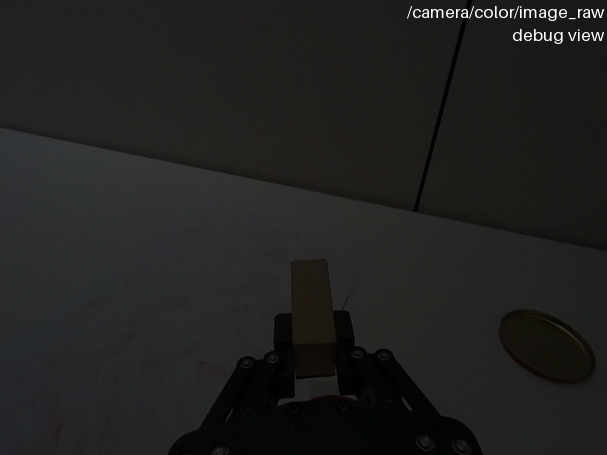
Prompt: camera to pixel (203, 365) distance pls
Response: 10.3 in

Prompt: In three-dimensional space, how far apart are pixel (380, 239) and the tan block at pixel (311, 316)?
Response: 9.7 in

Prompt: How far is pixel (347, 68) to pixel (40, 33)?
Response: 15.2 in

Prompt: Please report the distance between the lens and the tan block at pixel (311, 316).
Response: 6.4 in

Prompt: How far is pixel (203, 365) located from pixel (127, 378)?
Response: 2.0 in

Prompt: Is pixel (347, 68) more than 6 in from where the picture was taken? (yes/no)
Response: Yes

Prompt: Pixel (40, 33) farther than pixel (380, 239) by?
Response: 2.5 in

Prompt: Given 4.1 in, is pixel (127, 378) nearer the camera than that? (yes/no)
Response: No

